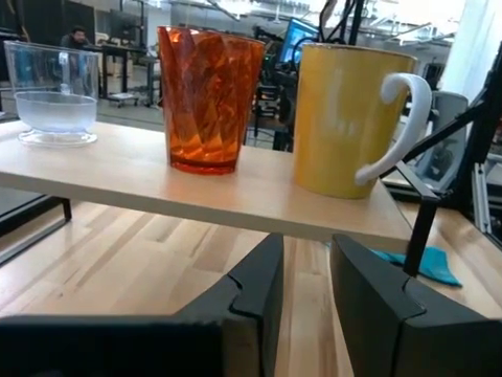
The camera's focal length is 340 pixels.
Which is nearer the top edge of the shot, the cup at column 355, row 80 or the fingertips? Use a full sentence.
The cup at column 355, row 80 is closer to the top edge than the fingertips.
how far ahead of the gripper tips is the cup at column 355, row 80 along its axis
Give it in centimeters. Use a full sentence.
The forward offset of the cup at column 355, row 80 from the gripper's fingertips along the tool axis is 16.5 cm.
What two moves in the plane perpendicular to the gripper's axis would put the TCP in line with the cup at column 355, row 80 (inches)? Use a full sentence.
The sideways and vertical offset from the gripper's axis to the cup at column 355, row 80 is 1.7 in right and 1.9 in up.
